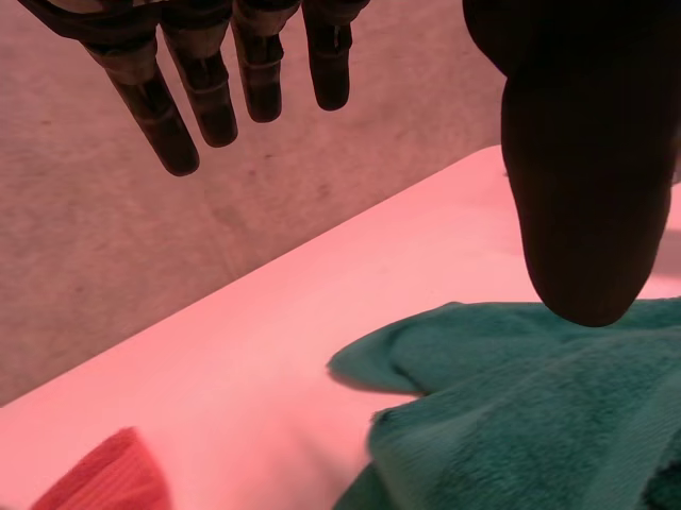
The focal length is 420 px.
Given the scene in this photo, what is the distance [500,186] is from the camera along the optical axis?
2.227 ft

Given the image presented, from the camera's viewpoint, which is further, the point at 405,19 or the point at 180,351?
the point at 405,19

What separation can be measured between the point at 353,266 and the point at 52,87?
461 mm

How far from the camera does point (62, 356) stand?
596 millimetres

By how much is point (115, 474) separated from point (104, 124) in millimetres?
463

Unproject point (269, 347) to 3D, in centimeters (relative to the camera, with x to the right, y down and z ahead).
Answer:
(-8.0, 10.0, 46.7)

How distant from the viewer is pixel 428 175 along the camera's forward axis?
0.894m

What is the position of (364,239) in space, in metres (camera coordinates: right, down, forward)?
(0.037, -0.031, 0.677)

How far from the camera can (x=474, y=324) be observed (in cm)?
33.7

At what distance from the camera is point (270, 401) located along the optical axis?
0.379m

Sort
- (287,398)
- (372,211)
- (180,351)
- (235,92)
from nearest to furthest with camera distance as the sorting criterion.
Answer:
(287,398) < (180,351) < (235,92) < (372,211)

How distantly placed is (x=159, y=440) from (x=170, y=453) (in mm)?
29

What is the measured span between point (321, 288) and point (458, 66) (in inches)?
24.42

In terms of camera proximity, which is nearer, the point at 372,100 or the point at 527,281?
the point at 527,281

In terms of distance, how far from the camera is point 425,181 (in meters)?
0.878

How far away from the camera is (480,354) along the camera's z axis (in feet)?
1.009

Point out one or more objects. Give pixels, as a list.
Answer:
- green towel (532,404)

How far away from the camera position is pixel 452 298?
42.9cm
